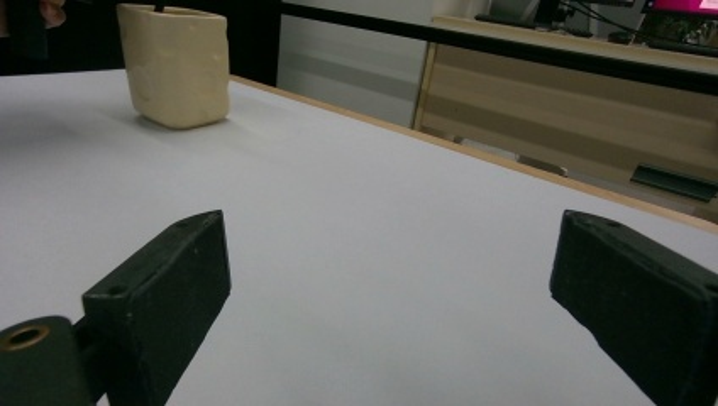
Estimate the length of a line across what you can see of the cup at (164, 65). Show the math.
Physical span ~ 9.7 cm
Edges: (126, 65), (227, 65)
Span in the image = 227 - 126 = 101 px
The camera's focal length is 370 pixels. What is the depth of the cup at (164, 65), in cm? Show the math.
Depth = focal length * physical span / span in the image = 370 * 9.7 / 101 = 35.5 cm
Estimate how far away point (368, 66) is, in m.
1.594
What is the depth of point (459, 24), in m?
1.331
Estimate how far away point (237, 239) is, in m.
0.236
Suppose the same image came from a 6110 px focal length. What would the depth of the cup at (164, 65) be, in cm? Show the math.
Depth = focal length * physical span / span in the image = 6110 * 9.7 / 101 = 586.8 cm
